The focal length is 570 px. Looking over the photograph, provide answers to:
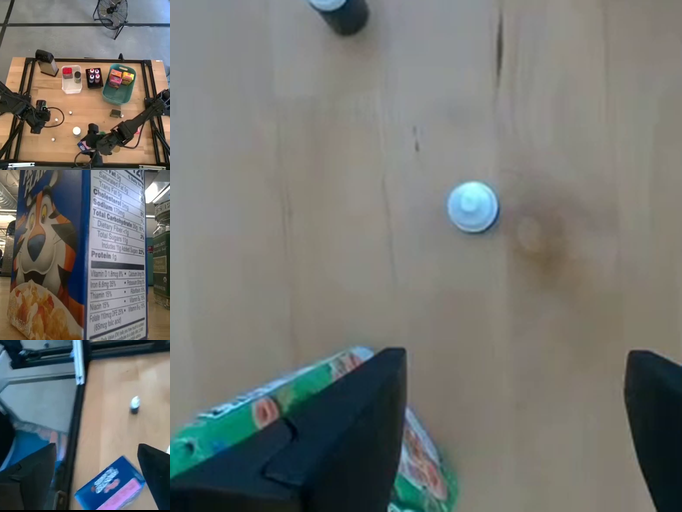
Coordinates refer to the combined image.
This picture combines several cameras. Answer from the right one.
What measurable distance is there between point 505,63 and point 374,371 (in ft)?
0.58

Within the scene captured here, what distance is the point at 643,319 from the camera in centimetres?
22.3

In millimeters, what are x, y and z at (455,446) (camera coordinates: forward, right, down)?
(235, 12, 81)

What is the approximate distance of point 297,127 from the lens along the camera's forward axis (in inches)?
9.76

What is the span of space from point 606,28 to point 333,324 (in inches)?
6.58

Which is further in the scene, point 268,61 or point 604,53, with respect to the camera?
point 268,61

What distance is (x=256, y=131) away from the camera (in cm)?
25.1

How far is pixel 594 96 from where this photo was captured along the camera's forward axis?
227mm

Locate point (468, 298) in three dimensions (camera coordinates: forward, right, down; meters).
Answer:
(0.235, 0.018, 0.018)

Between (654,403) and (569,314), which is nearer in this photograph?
(654,403)

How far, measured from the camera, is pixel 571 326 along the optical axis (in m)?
0.23

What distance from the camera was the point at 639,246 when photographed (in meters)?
0.22

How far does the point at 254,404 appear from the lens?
5.97 inches

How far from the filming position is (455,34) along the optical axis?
23.7 cm

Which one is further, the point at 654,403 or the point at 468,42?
the point at 468,42

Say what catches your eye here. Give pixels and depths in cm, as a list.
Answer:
- green packet [421, 500]: 19.4 cm

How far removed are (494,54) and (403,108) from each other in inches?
1.71

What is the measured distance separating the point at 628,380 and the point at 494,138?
0.15 meters
